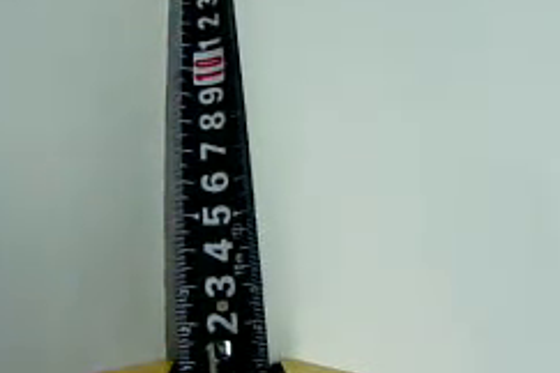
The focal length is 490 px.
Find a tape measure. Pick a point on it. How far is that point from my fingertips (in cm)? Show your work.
Where the fingertips would meet: at (226, 357), depth ≈ 12.5 cm
Tape measure: at (222, 353), depth ≈ 11.1 cm
Ahead = object depth − fingertip depth = 11.1 − 12.5 = -1.4 cm
Right of the fingertips ≈ -0.1 cm
Down from the fingertips ≈ -0.8 cm
Straight-line distance = √(ahead² + right² + down²) = √((-1.4)² + (-0.1)² + (-0.8)²) = 1.6 cm
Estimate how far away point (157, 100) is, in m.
0.167
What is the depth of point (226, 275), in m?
0.121
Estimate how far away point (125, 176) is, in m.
0.155
